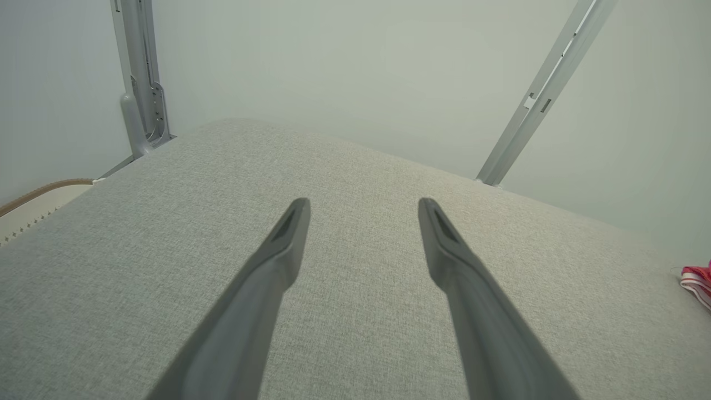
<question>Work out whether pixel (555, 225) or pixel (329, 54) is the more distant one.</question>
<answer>Pixel (329, 54)</answer>
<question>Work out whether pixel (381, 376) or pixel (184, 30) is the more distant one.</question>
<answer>Pixel (184, 30)</answer>
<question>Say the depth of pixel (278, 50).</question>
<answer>68.1 cm</answer>
